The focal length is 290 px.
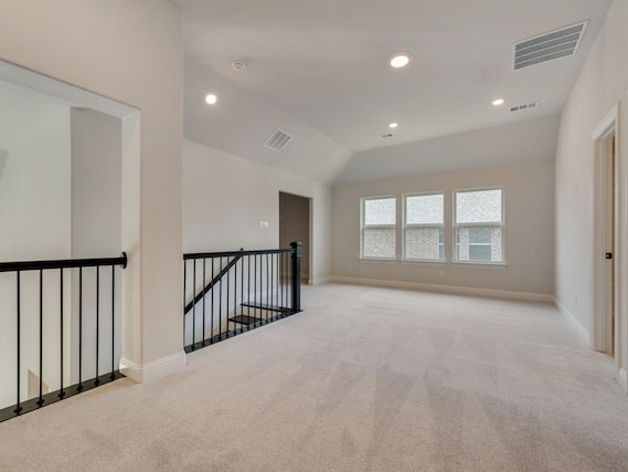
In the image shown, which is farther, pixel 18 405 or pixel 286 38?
pixel 286 38

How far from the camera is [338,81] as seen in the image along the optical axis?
3385mm

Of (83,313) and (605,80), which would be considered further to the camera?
(83,313)

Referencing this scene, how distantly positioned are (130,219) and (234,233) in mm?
2638

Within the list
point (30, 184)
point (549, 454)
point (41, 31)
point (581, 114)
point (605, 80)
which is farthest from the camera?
point (30, 184)

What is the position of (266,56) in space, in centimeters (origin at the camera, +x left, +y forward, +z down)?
(48, 299, -184)

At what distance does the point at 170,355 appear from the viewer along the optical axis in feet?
7.75

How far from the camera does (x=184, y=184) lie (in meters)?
4.18

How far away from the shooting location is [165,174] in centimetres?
233

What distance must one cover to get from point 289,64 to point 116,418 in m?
3.33

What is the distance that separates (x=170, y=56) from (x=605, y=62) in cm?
366

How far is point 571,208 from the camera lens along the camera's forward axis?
3.59m

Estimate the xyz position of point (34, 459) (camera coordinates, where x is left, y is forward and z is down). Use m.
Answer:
(1.34, 1.45, 1.08)

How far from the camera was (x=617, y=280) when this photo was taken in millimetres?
2150

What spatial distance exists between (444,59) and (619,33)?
129 centimetres

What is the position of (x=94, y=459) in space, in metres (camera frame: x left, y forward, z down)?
(1.06, 1.44, 1.08)

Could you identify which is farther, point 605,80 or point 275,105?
point 275,105

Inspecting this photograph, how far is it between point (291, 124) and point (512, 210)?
4.22 meters

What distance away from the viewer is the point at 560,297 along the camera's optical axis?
13.9 ft

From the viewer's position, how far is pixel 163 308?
2.32 meters

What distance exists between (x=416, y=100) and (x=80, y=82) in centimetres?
351

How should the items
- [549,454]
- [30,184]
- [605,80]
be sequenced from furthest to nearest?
1. [30,184]
2. [605,80]
3. [549,454]

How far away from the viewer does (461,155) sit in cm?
531
